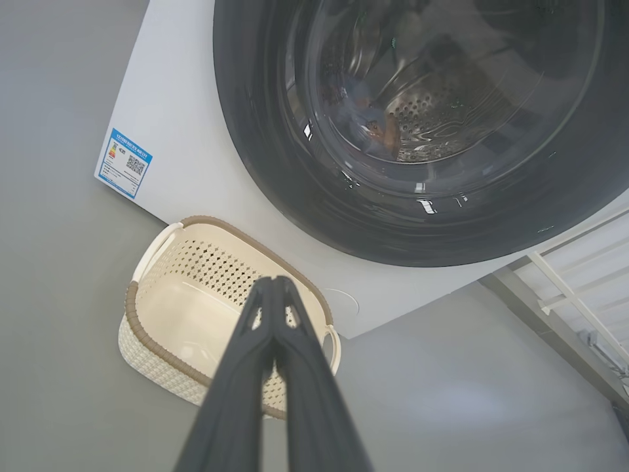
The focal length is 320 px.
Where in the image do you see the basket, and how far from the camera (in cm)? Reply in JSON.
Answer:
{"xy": [171, 308], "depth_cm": 49.7}

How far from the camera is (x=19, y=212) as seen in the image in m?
0.41

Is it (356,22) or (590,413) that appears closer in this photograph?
(356,22)

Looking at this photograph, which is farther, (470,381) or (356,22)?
(470,381)

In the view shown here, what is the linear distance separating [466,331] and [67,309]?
112.1 cm

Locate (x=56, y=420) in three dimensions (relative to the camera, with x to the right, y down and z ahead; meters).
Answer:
(-0.285, 0.206, 0.328)

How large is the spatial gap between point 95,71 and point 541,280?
1907 mm

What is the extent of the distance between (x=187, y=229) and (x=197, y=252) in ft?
0.22

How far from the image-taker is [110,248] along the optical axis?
47.4cm

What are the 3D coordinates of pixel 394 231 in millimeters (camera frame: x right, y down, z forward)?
(104, -5, 437)

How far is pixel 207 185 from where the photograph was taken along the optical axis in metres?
0.48

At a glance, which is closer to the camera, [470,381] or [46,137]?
[46,137]

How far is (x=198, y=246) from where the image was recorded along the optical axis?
493mm

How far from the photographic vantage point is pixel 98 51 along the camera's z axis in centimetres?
67.3

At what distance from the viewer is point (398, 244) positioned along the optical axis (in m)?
0.44

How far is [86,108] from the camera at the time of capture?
1.884 feet

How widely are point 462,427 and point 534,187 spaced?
0.69 m

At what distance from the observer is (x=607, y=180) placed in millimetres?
357
